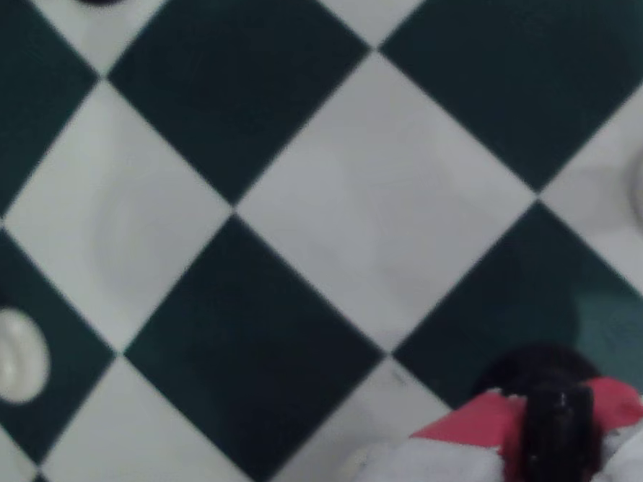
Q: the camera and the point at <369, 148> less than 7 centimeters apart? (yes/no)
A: no
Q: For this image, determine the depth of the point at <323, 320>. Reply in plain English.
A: About 15.4 centimeters.
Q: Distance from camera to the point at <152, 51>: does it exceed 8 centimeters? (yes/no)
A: yes
